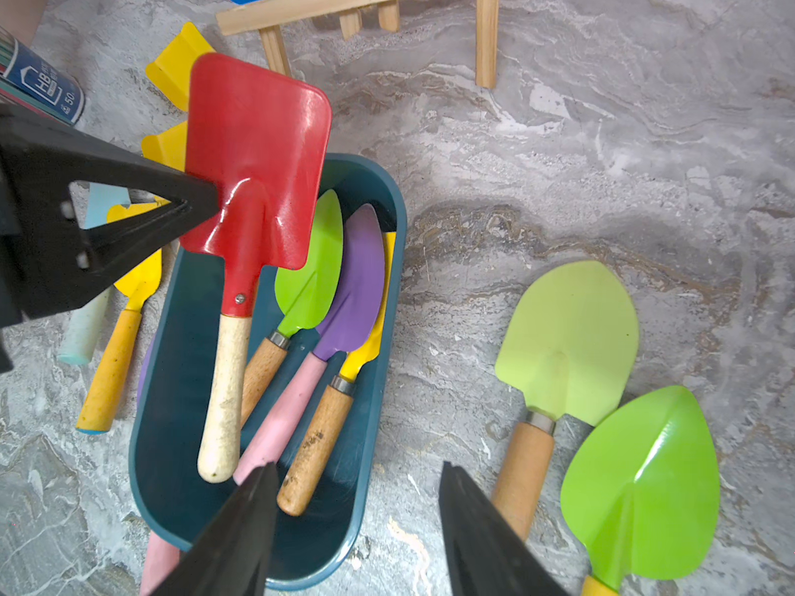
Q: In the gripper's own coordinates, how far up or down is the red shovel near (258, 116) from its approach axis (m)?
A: The gripper's vertical error to the red shovel near (258, 116), expressed in its own frame, is 0.087 metres up.
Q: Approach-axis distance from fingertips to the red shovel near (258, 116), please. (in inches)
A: I'd say 4.8 inches.
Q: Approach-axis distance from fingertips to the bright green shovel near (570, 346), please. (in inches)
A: I'd say 4.8 inches.
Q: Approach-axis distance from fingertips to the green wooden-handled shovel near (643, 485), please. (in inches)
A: I'd say 2.6 inches.
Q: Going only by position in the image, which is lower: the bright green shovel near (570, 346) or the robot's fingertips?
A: In the image, the robot's fingertips appear lower than the bright green shovel near (570, 346).
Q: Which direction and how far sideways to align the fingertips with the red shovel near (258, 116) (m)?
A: 0.052 metres to the left.
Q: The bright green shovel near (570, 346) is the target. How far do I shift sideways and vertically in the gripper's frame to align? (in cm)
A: To line the gripper up with the bright green shovel near (570, 346) in its own frame, it should move 13.9 centimetres to the right and 4.1 centimetres down.
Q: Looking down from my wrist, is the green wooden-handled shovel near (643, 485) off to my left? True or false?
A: False.
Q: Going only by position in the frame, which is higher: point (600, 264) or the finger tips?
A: In the frame, point (600, 264) appears higher than the finger tips.
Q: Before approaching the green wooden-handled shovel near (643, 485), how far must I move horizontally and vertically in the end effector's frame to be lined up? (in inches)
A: Shift 6.5 inches to the right and 3.7 inches down.
